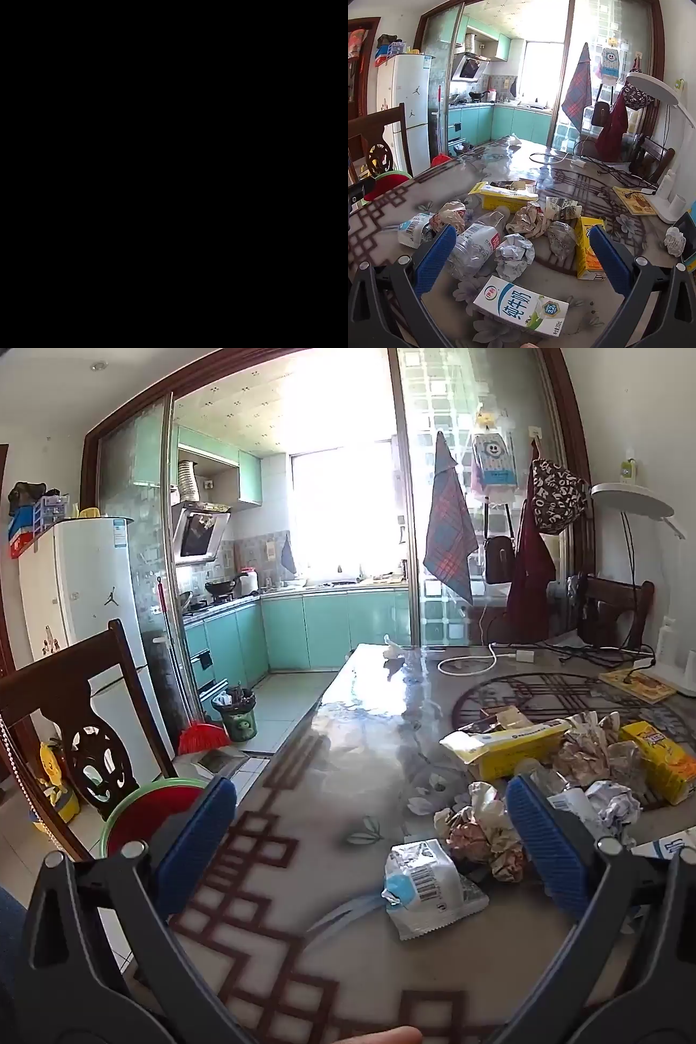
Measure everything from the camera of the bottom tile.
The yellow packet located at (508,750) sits 315 mm from the camera.
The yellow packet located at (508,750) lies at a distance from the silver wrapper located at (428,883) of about 179 mm.
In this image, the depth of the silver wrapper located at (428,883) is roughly 198 mm.
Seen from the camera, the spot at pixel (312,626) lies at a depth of 2906 mm.
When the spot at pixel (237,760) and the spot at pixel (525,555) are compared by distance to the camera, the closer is the spot at pixel (525,555).
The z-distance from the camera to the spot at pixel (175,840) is 74 mm.
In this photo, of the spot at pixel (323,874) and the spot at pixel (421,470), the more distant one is the spot at pixel (421,470).
